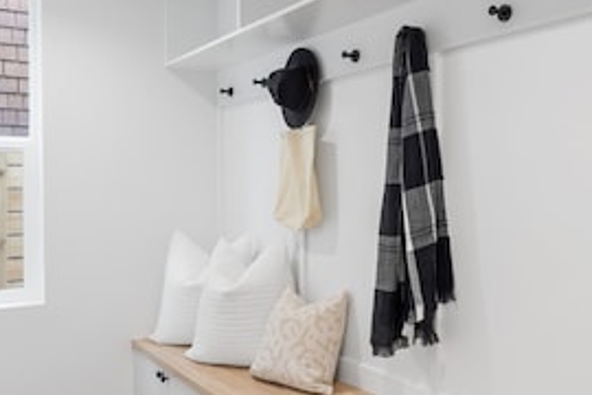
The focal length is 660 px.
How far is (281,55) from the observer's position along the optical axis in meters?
3.06

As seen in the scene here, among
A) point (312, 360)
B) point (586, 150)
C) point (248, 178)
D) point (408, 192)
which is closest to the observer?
point (586, 150)

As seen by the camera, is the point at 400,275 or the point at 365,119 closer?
the point at 400,275

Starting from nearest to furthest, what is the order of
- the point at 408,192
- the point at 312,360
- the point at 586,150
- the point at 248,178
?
the point at 586,150 → the point at 408,192 → the point at 312,360 → the point at 248,178

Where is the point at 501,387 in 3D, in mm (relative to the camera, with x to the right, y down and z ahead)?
(623, 574, 1913)

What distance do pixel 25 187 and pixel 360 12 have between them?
6.30 feet

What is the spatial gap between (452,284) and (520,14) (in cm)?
82

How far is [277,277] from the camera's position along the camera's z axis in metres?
2.93

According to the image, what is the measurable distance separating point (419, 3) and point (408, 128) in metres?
0.43

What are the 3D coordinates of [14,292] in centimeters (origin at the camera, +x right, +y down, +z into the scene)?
(-136, 47, 334)

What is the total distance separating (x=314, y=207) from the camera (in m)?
2.76

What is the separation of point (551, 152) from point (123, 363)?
2.52 meters

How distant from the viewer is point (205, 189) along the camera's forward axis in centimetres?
370

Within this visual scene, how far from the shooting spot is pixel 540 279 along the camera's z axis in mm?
1808

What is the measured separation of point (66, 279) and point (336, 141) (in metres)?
1.57

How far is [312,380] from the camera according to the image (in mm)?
2481

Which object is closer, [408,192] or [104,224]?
[408,192]

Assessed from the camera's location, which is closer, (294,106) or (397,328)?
(397,328)

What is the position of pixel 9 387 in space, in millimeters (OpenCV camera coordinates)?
(-1338, 905, 3213)

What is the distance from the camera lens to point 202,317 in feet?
9.75

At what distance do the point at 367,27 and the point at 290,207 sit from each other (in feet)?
2.78

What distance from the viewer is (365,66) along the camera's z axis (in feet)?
8.15

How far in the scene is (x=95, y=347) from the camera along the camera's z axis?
11.2ft
